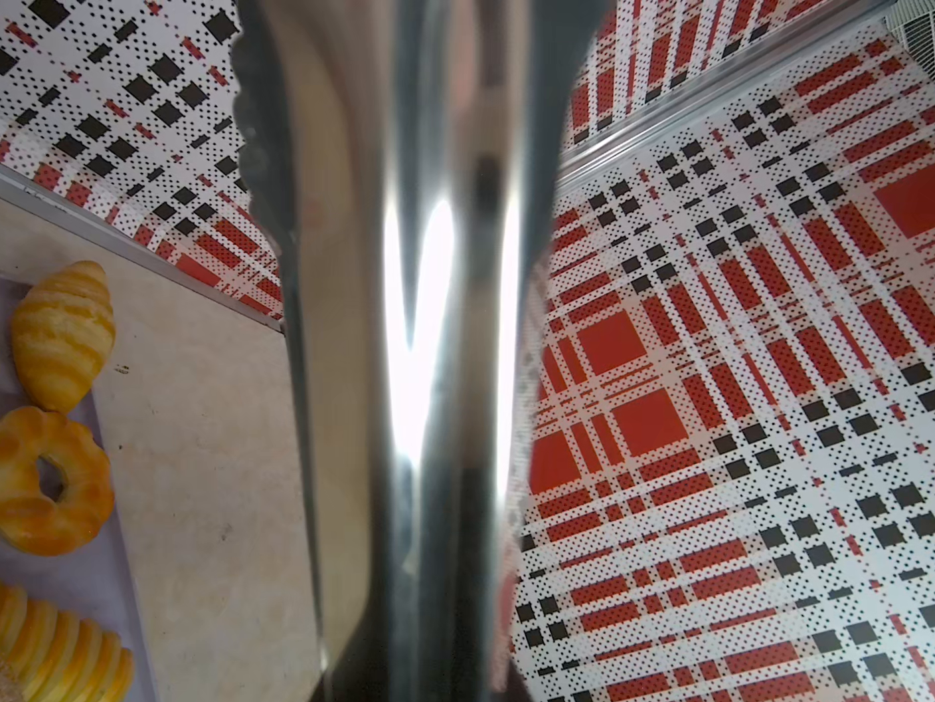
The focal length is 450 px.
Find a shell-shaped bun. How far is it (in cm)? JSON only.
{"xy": [60, 325], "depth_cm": 35.6}
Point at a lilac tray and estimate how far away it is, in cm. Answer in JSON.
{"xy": [87, 588], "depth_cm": 34.6}
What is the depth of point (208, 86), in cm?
44.5
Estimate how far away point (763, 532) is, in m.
0.534
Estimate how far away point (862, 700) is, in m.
0.482
